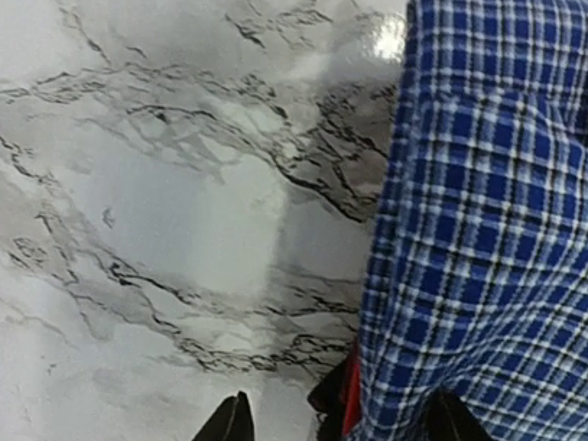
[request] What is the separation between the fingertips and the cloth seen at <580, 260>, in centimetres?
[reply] 5.8 centimetres.
